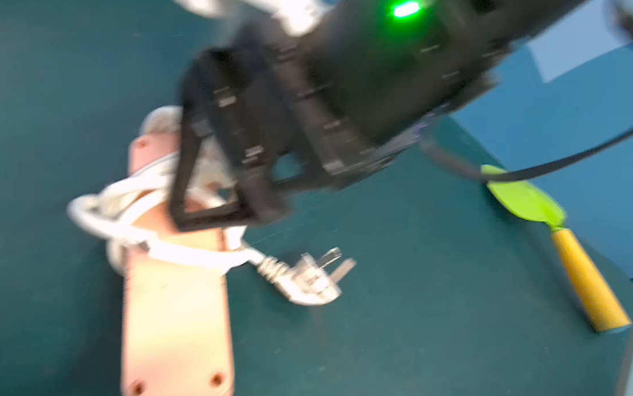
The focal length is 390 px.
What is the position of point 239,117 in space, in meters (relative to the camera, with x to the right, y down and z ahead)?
(-0.030, -0.028, 0.147)

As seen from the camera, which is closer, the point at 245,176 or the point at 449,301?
the point at 245,176

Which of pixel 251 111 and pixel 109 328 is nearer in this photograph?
pixel 251 111

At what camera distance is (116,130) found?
26.7 centimetres

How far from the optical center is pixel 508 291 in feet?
1.267

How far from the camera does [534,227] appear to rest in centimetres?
47.2

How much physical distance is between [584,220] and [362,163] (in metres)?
0.500

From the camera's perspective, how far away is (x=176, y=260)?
179mm

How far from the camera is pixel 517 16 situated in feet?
0.414

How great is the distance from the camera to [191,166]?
0.573 ft

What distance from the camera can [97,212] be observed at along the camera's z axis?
17.7 cm

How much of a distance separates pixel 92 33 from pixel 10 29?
0.196ft

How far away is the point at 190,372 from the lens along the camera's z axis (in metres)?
0.165

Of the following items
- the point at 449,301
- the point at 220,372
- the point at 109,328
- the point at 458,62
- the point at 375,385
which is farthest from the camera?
the point at 449,301

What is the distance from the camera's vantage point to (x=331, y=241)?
314 millimetres

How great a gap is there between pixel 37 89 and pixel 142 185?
0.147m

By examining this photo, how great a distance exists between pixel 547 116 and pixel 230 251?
1.539 ft

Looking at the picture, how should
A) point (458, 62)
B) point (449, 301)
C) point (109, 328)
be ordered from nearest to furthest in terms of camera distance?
1. point (458, 62)
2. point (109, 328)
3. point (449, 301)

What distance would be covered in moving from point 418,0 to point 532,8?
30 mm

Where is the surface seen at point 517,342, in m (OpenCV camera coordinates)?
(0.163, 0.115, 0.356)

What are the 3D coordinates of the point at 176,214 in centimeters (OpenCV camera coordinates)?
(-6.8, 0.8, 17.7)

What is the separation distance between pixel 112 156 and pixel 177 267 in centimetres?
11.8

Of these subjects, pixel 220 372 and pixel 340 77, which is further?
pixel 220 372
